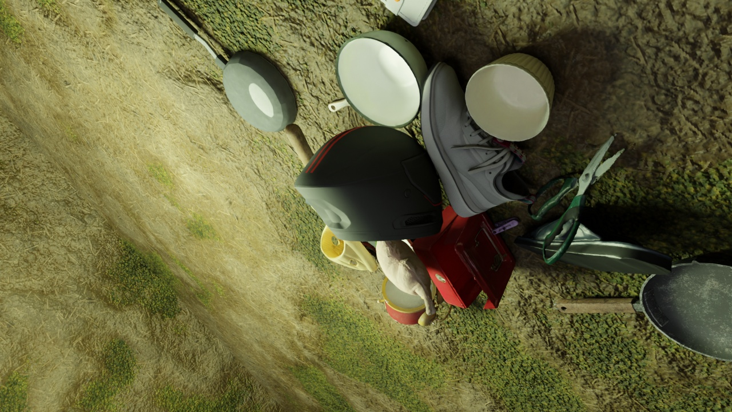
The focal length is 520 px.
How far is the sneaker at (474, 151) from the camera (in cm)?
78.2
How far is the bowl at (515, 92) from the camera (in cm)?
69.9
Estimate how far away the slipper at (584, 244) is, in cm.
78.4
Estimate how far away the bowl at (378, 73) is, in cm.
80.0
